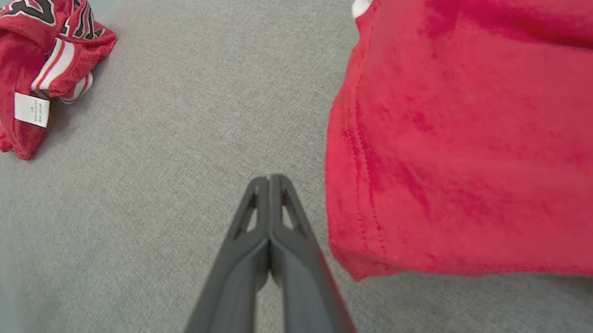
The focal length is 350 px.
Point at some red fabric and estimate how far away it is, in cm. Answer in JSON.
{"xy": [518, 151], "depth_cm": 10.9}
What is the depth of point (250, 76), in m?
0.265
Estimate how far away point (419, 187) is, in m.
0.118
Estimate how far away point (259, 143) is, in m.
0.226
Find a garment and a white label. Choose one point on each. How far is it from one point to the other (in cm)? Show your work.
Garment: at (36, 45), depth ≈ 34.1 cm
White label: at (33, 108), depth ≈ 32.6 cm
Difference across the image ≈ 6.6 cm
Depth difference = 34.1 - 32.6 = 1.5 cm
Distance = √(difference across the image² + depth difference²) = √(6.6² + 1.5²) = 6.8 cm
